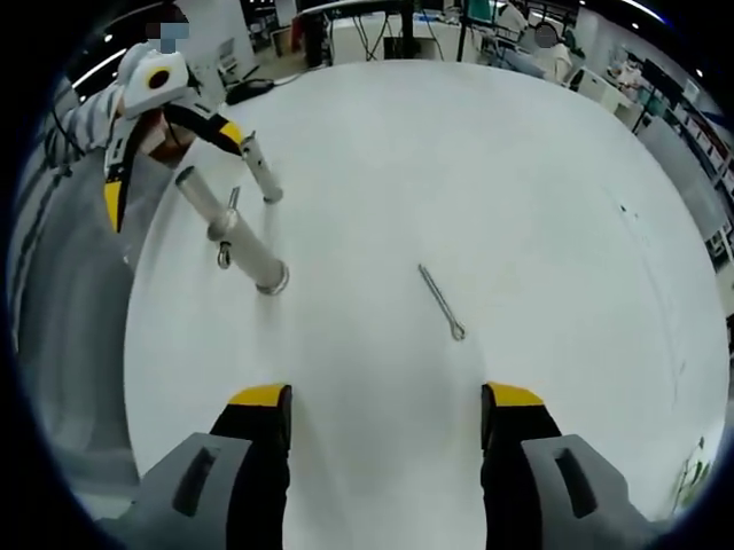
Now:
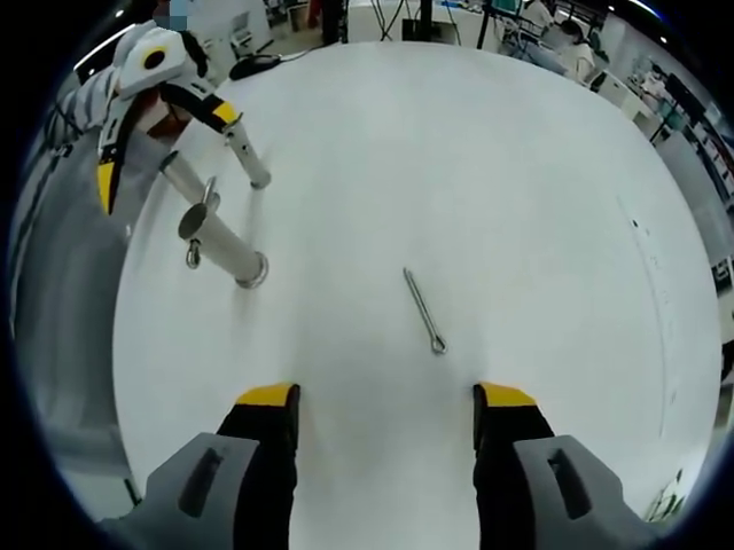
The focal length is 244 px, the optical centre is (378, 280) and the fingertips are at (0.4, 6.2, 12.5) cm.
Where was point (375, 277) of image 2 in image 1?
[392, 275]
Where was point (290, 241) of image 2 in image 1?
[308, 249]
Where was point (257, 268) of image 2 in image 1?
[279, 275]
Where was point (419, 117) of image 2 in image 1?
[413, 129]
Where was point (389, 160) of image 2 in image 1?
[391, 171]
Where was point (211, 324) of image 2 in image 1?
[233, 332]
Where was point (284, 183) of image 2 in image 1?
[296, 197]
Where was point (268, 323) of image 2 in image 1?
[293, 326]
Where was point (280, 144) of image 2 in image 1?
[287, 162]
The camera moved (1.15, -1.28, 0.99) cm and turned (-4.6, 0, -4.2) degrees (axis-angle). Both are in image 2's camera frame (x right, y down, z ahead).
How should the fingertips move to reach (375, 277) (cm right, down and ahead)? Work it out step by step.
In image 1: (392, 275)
Lens distortion: small
Corrected for the turn = (392, 275) rotated by (4.6, 0, 4.2) degrees = (393, 256)
Disparity in y = 256 − 277 = -21 px
Pixels from centre = 256 − 280 = -24 px
Depth = (focal length × move down − pixels from centre × move ahead) ÷ disparity = (244 × (-1.28) − (-24) × 0.99) ÷ (-21) = (-312.32 − (-23.76)) ÷ (-21) = -288.56 ÷ (-21) = 13.7 cm
Right of the camera = (x − centre x) × depth ÷ focal length = (375 − 378) × 13.7 ÷ 244 = -0.2 cm
Down from the camera = (y − centre y) × depth ÷ focal length = (277 − 280) × 13.7 ÷ 244 = -0.2 cm
Offset = (right, down, depth) − fingertips = (-0.2, -0.2, 13.7) − (0.4, 6.2, 12.5) = (-0.6, -6.4, 1.2) cm
Would closing now pinch that exact spot? no
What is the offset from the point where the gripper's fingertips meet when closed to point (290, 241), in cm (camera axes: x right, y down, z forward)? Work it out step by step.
In image 1: (308, 249)
Lens distortion: too large to triangulate
Depth ≈ 15.2 cm
Right of the camera ≈ -5.8 cm
Down from the camera ≈ -2.6 cm
Offset = (right, down, depth) − fingertips = (-5.8, -2.6, 15.2) − (0.4, 6.2, 12.5) = (-6.2, -8.8, 2.7) cm
Would closing now pinch that exact spot? no
